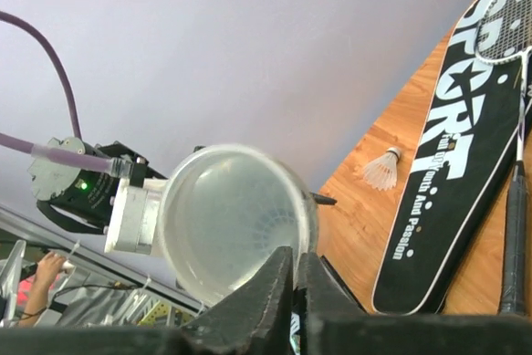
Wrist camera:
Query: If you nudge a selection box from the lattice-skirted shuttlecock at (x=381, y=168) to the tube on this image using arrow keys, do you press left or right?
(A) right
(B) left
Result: B
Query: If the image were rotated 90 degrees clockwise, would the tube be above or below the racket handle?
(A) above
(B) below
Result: A
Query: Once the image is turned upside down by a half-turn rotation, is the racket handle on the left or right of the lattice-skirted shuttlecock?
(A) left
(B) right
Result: A
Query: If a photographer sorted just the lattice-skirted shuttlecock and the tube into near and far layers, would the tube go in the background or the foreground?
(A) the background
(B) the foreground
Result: B
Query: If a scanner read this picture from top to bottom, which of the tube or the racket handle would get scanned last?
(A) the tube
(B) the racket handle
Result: B
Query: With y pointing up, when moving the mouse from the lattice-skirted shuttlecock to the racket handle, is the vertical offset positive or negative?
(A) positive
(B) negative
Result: B
